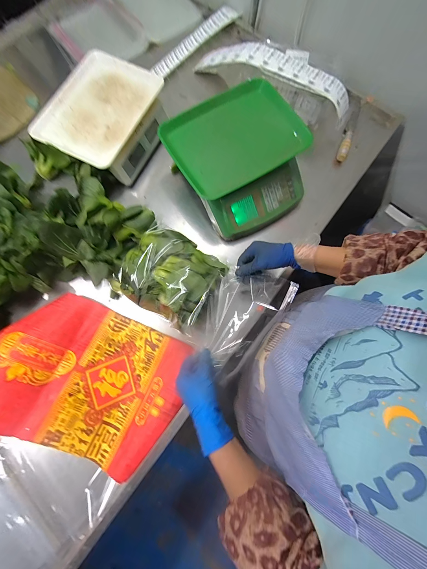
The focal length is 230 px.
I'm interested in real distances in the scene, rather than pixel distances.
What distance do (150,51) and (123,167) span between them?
1.436ft

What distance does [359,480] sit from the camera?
174 mm

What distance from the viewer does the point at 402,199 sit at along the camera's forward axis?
0.839m

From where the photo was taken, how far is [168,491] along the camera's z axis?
1.148m

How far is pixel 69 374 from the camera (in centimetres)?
46.9

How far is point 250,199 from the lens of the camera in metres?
0.521

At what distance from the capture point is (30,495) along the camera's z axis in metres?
0.425

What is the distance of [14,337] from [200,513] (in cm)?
128.3

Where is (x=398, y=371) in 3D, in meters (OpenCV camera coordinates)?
(0.157, 0.074, 0.194)

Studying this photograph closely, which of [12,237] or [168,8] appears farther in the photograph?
[168,8]

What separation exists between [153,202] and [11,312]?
1.375ft

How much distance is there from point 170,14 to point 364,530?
4.200 ft

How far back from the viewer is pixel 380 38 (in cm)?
53.9

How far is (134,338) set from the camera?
510mm

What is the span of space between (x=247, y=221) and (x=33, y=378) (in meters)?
0.549

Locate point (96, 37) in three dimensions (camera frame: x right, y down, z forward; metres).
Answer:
(-0.352, -0.747, 0.689)

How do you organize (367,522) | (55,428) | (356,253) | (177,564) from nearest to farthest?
(367,522) < (356,253) < (55,428) < (177,564)

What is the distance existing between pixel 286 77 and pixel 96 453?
941mm

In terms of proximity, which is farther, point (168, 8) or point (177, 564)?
point (177, 564)

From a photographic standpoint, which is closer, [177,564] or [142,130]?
[142,130]

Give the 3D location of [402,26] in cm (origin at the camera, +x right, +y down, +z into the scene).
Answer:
(41.1, -56.2, 49.6)

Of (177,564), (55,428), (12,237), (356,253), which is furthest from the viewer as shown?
(177,564)

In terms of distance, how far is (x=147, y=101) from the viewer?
0.542m
